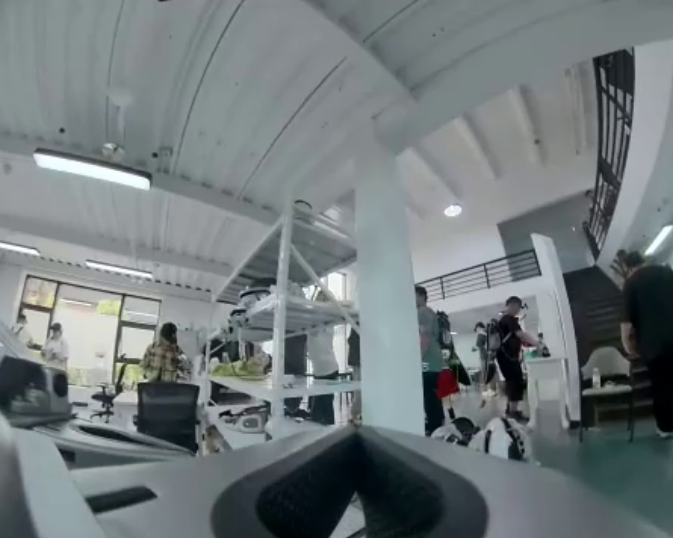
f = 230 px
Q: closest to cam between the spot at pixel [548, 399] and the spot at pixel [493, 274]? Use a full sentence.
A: In the depth comparison of the spot at pixel [548, 399] and the spot at pixel [493, 274], the closer one is the spot at pixel [548, 399].
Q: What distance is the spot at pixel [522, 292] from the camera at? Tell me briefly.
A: The spot at pixel [522, 292] sits 4.10 m from the camera.
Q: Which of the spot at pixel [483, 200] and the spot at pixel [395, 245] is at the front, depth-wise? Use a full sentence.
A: Of the two, the spot at pixel [483, 200] and the spot at pixel [395, 245], the one nearest the camera is the spot at pixel [395, 245].
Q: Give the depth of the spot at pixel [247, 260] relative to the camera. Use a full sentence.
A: Seen from the camera, the spot at pixel [247, 260] lies at a depth of 1.43 m.
